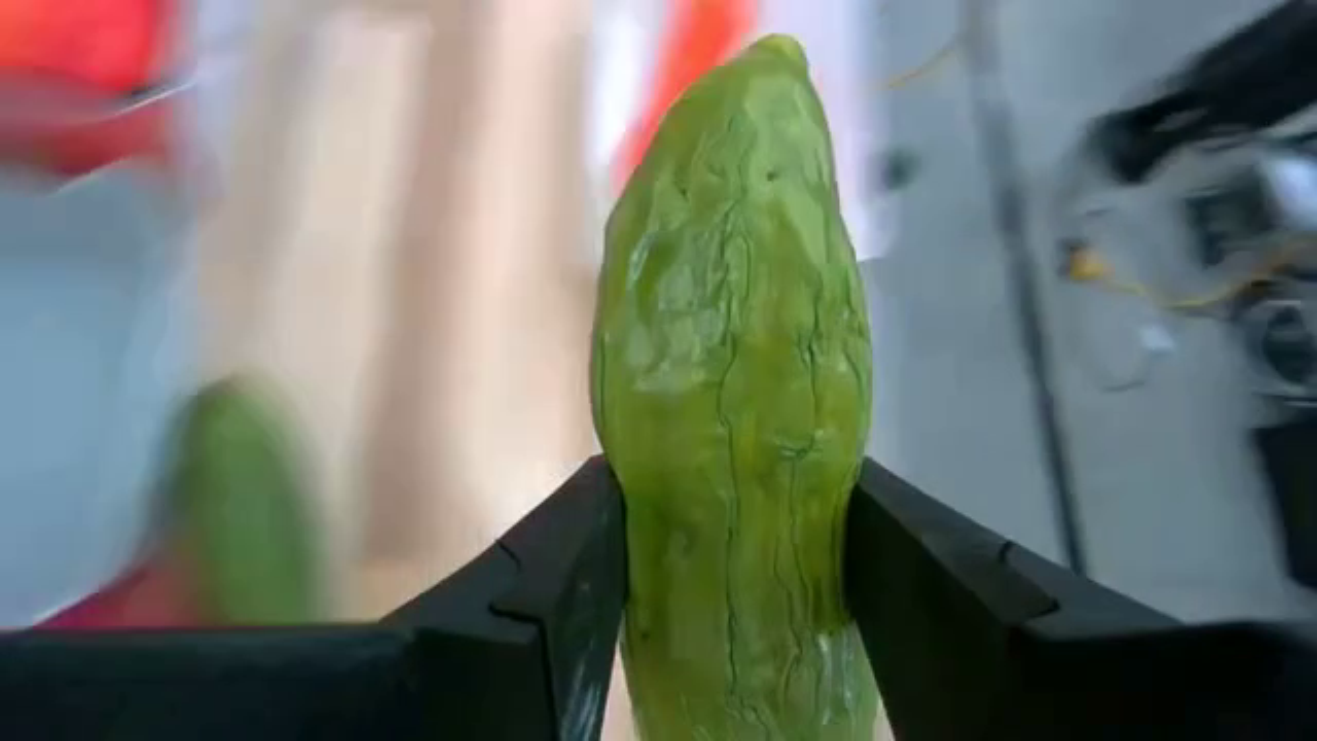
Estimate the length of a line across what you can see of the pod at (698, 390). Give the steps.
Real span ≈ 3.9 cm
Opposite edges: (591, 393), (871, 386)
Span in the image = √((871 - 591)² + (393 - 386)²) = 280 px
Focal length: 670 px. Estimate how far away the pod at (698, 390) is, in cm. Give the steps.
Depth = focal length · real span / span in the image = 670 · 3.9 / 280 = 9.3 cm
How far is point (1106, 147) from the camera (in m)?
2.078
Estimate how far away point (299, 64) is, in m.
0.320
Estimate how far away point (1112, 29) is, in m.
2.313
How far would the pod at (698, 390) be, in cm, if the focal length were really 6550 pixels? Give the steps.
Depth = focal length · real span / span in the image = 6550 · 3.9 / 280 = 91.2 cm
